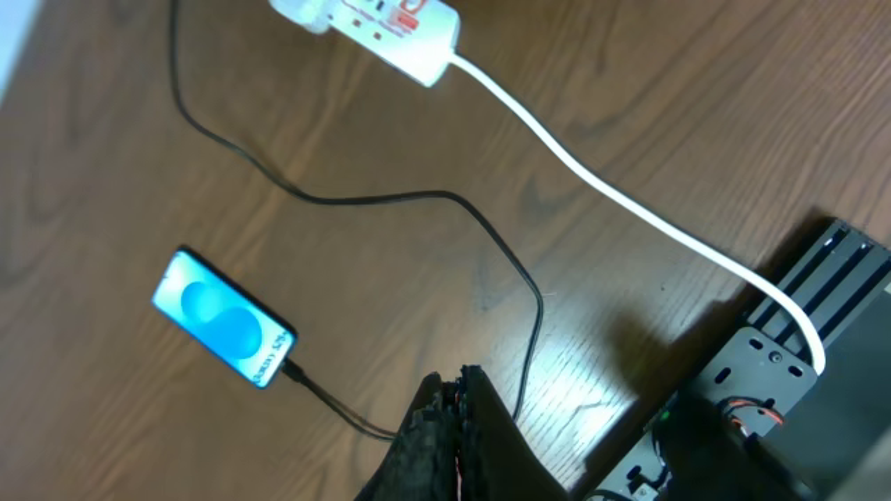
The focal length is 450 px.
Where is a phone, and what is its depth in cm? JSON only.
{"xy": [199, 298], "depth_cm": 46.3}
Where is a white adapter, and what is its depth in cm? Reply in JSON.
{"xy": [407, 29], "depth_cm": 37.8}
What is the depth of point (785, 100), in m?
0.354
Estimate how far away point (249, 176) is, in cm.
44.8
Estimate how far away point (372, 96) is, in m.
0.416
